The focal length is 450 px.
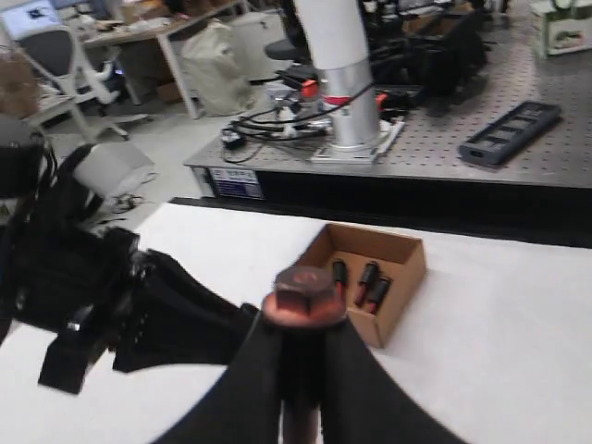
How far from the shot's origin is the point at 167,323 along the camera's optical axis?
0.287 m

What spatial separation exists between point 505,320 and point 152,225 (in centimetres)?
62.6

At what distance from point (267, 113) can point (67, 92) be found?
173.0 centimetres

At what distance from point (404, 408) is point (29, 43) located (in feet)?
8.754

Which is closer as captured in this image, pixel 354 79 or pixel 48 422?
pixel 48 422

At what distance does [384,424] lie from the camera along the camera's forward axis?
0.064 metres

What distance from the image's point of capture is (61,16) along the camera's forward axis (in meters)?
3.210

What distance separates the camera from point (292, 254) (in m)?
0.685

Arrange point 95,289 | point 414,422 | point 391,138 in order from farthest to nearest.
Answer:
point 391,138, point 95,289, point 414,422

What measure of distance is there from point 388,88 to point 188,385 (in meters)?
0.713

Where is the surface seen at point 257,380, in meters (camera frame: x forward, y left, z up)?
(0.075, 0.007, -0.030)

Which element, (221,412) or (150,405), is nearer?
(221,412)

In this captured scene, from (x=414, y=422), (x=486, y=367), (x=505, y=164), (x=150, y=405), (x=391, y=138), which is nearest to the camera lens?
(x=414, y=422)

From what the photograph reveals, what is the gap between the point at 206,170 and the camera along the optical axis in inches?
35.14

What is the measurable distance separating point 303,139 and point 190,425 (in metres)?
0.836

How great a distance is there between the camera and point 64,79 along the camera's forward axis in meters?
2.318

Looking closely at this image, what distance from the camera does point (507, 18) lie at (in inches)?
46.31

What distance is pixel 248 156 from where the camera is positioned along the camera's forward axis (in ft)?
2.887

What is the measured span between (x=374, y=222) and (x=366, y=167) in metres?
0.093

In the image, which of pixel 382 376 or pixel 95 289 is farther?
pixel 95 289

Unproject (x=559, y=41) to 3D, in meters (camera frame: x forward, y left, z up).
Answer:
(0.933, -0.530, 0.329)

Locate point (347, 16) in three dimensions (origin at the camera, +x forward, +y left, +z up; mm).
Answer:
(645, -67, 263)

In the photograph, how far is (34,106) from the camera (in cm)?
213.6
